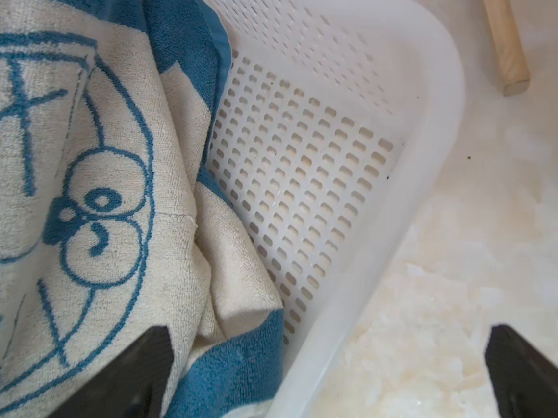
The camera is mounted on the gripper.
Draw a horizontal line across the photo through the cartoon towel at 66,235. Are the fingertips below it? yep
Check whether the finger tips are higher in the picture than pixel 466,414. yep
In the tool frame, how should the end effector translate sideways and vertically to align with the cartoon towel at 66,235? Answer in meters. 0.149 meters to the left and 0.029 meters down
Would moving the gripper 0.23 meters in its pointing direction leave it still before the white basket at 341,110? nope
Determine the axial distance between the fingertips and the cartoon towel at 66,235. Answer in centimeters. roughly 8.5 centimeters
